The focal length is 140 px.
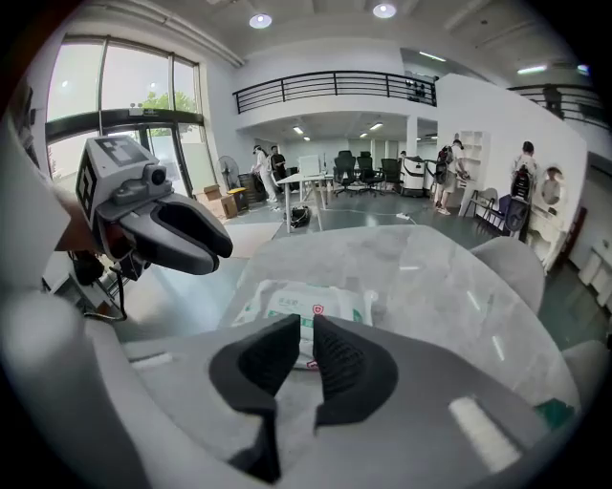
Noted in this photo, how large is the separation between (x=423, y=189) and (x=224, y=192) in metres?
5.794

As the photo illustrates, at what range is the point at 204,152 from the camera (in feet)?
9.925

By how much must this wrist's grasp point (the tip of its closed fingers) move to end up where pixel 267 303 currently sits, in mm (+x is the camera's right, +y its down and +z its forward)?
(-56, 42, 106)

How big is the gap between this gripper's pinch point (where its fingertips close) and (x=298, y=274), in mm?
211

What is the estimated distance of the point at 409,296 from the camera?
23.2 centimetres

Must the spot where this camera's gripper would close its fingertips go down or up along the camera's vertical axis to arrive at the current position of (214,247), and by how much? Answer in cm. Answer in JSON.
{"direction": "up", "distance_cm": 4.8}

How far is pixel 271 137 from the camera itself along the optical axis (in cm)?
530.0

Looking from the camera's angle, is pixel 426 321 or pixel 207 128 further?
pixel 207 128

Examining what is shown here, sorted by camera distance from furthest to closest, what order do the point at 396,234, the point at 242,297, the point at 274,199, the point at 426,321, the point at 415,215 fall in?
the point at 274,199 → the point at 415,215 → the point at 396,234 → the point at 242,297 → the point at 426,321

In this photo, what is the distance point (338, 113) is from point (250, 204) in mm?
3861

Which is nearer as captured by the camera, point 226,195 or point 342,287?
point 342,287

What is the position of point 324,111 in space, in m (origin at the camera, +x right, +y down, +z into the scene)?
(0.498, -3.795, 3.256)

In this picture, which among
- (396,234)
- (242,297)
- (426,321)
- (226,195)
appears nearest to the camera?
(426,321)

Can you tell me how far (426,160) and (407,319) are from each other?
5087 mm

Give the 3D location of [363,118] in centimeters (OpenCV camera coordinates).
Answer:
(195.7, -431.1, 386.8)

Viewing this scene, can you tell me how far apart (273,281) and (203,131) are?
4909 mm

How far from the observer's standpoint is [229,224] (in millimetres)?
2832

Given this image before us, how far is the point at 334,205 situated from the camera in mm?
3137

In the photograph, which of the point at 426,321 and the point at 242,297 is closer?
the point at 426,321

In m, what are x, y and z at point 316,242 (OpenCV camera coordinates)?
(0.029, -0.003, 0.421)

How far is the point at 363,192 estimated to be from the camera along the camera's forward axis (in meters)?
4.103

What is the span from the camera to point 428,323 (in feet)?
0.589

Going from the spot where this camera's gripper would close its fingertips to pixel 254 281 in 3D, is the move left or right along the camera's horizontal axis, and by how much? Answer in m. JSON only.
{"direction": "left", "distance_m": 0.112}

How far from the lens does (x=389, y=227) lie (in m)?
0.452

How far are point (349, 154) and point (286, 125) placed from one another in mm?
3187

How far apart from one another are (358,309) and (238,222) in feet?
10.386

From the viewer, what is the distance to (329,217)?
2.621 metres
